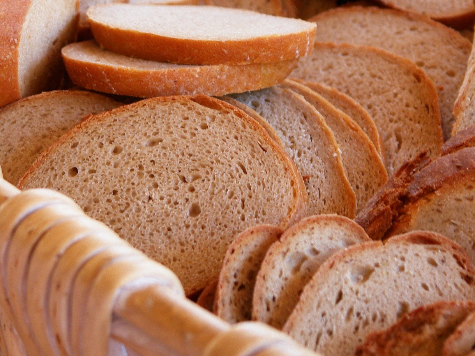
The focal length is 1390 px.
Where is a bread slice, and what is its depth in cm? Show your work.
Location: (174, 178)
Opposite edges: (37, 161), (302, 197)
Size in pixels = sqrt((302 - 37)**2 + (197 - 161)**2) = 267 px
Actual size ~ 10.5 cm
Distance = focal length * actual size / size in pixels = 1390 * 10.5 / 267 = 54.7 cm
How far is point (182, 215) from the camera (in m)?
0.540
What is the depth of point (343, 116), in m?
0.604
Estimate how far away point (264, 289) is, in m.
0.479
